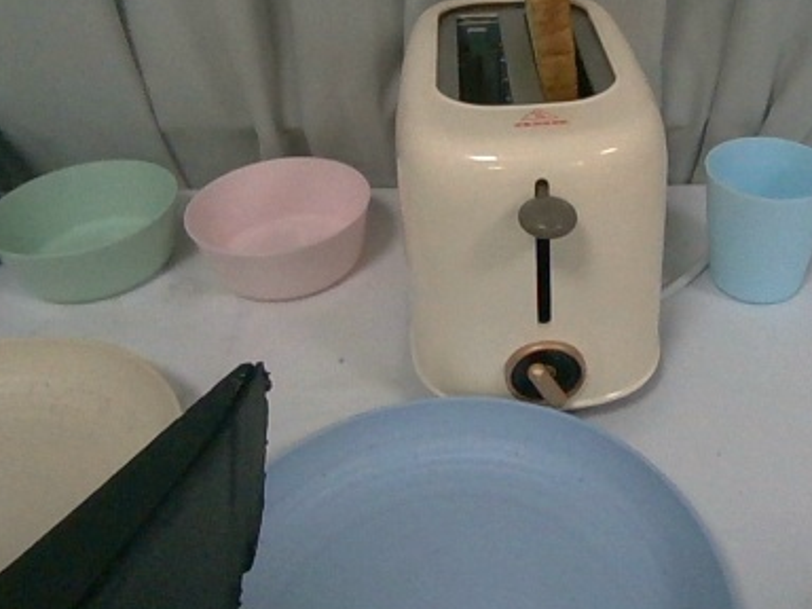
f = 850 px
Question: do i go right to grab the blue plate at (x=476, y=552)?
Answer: no

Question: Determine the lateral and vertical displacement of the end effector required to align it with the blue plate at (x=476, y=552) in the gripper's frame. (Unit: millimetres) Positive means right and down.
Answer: -22, 253

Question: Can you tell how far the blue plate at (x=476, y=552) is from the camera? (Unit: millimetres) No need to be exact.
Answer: 364

